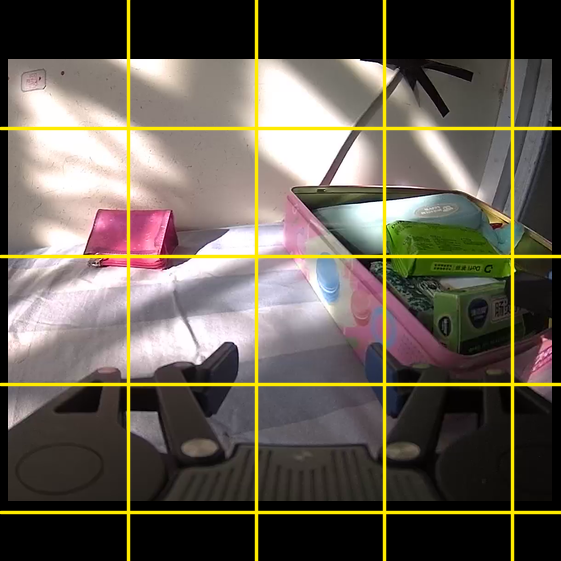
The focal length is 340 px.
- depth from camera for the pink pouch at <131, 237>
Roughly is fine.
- Approx. 0.35 metres.
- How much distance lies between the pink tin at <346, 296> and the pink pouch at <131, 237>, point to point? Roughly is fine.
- Approx. 0.24 metres.
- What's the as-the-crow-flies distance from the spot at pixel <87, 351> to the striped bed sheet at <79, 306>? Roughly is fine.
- Approx. 0.07 metres.
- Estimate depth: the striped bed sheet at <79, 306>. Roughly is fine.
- Approx. 0.29 metres.
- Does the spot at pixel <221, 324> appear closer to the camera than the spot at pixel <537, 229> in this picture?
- Yes.
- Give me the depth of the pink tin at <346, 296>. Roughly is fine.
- Approx. 0.27 metres.
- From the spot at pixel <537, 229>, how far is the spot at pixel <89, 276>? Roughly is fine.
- Approx. 0.74 metres.
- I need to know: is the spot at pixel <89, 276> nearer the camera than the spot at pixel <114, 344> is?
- No.
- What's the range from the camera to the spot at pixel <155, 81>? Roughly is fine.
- Approx. 0.32 metres.
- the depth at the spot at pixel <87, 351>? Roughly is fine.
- Approx. 0.24 metres.
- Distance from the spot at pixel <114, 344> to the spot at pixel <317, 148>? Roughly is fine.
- Approx. 0.35 metres.
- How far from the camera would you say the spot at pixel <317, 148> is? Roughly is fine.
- Approx. 0.44 metres.
